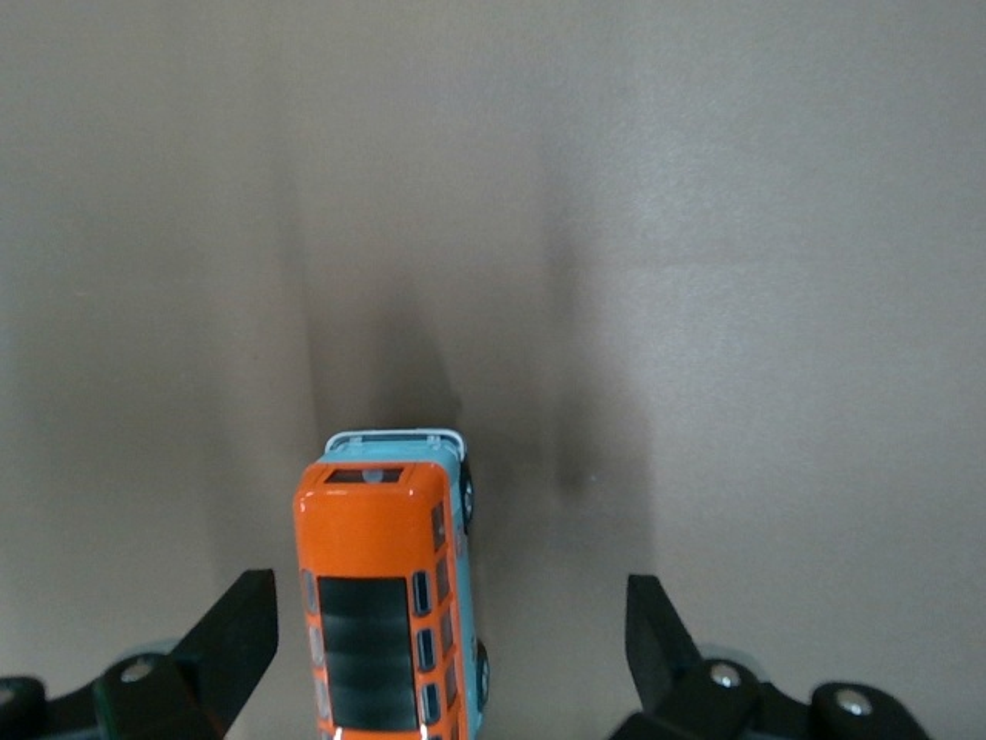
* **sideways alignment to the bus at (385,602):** 2 centimetres to the left
